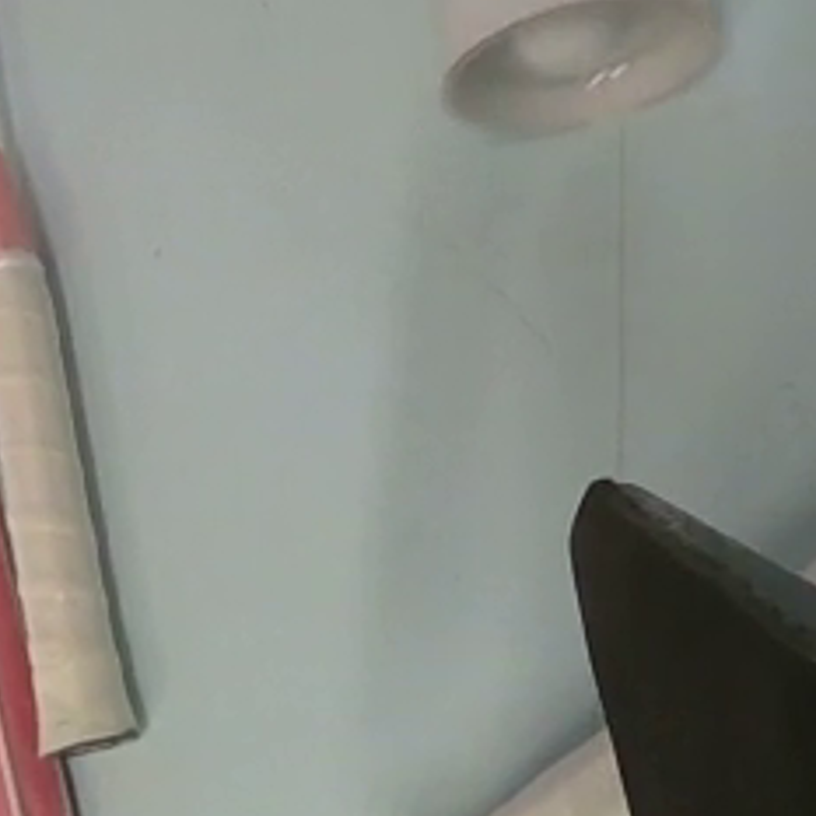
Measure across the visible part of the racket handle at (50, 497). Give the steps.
Real span ≈ 16.0 cm
Opposite edges: (13, 254), (90, 749)
Span in the image = √((90 − 13)² + (749 − 254)²) = 501 px
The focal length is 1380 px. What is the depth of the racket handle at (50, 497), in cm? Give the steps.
Depth = focal length × real span / span in the image = 1380 × 16.0 / 501 = 44.1 cm
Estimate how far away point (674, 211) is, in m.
0.338
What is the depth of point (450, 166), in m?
0.380
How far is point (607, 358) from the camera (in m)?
0.343
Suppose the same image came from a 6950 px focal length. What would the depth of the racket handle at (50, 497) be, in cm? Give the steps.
Depth = focal length × real span / span in the image = 6950 × 16.0 / 501 = 222.0 cm
